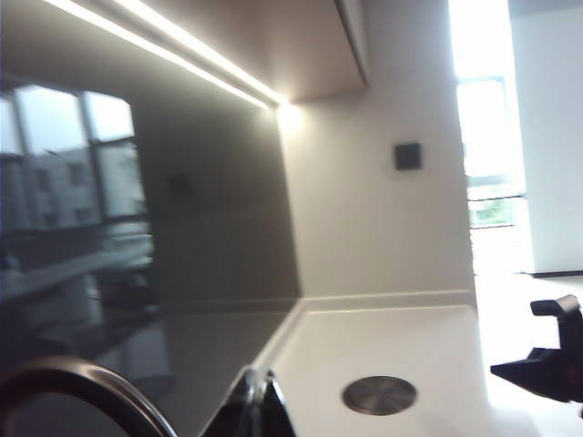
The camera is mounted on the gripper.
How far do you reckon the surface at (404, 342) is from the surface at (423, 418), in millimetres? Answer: Roughly 349 mm
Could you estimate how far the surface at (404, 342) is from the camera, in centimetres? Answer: Roughly 114.0 cm
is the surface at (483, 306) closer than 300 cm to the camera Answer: Yes
